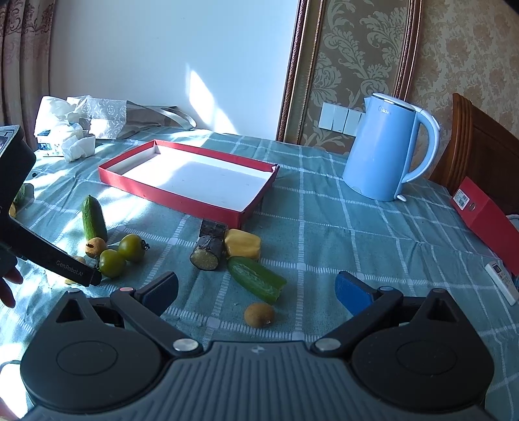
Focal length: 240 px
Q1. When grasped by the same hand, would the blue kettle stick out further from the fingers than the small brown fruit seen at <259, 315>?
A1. Yes.

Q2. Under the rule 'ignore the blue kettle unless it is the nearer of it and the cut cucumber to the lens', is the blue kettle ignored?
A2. Yes.

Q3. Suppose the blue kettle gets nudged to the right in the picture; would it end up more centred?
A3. No.

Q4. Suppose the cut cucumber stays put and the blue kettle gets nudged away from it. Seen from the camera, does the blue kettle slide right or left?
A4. Right.

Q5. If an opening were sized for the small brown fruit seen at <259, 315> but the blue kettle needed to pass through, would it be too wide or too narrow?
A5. Too narrow.

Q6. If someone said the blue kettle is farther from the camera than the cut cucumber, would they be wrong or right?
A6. Right.

